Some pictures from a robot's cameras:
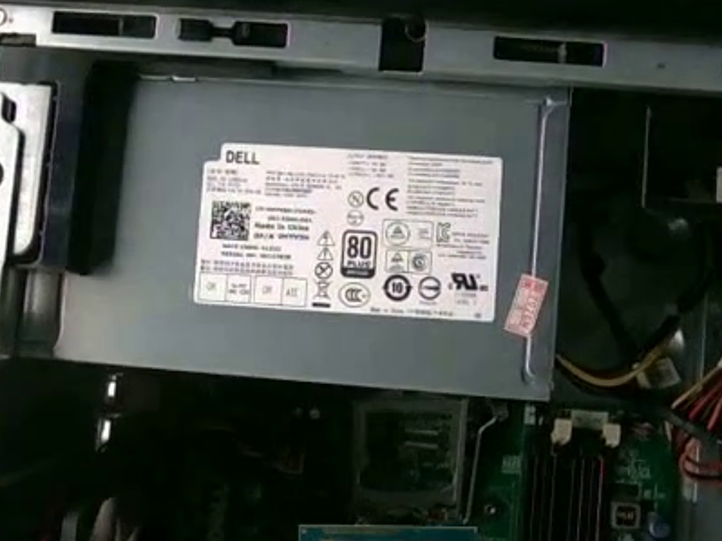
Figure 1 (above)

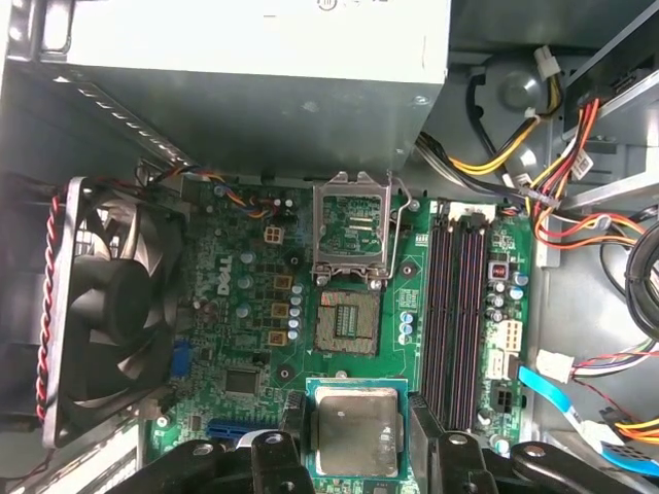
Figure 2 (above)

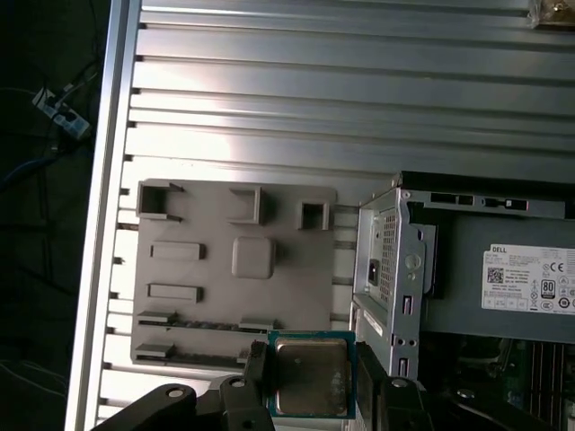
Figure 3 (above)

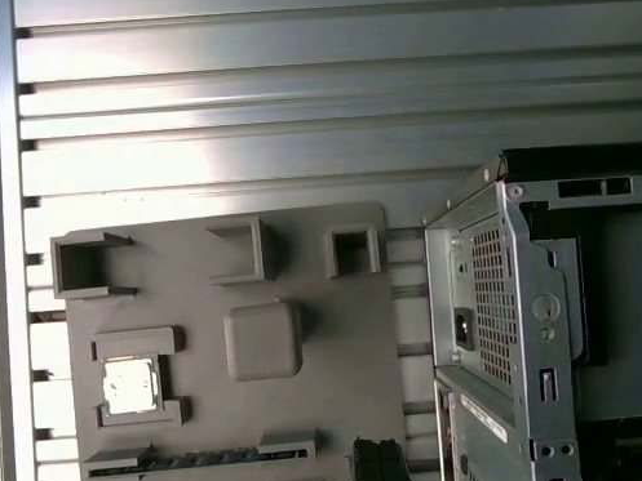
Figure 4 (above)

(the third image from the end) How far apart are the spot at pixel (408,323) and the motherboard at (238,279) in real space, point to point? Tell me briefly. 11.6 cm
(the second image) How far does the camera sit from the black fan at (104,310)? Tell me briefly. Depth: 16.0 cm.
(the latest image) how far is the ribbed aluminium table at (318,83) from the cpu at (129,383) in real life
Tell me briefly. Best guess: 23.8 cm.
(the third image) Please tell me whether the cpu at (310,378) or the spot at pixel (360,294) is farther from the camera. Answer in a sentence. The spot at pixel (360,294), it's more distant.
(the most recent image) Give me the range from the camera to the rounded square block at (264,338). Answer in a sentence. Its depth is about 20.2 cm.
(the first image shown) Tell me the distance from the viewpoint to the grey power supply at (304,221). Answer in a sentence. It's 18.6 cm away.
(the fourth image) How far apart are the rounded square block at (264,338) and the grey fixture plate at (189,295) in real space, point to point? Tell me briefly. About 15.7 cm apart.
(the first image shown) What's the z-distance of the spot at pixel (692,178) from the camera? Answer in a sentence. Its depth is about 19.0 cm.
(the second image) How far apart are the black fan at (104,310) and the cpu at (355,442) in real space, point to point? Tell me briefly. 11.0 cm
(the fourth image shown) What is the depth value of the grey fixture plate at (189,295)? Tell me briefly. About 34.5 cm.
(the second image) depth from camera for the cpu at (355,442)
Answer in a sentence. The camera is 14.9 cm from the cpu at (355,442).
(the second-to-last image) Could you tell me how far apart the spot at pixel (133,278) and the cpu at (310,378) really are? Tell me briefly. Somewhere around 31.7 cm.
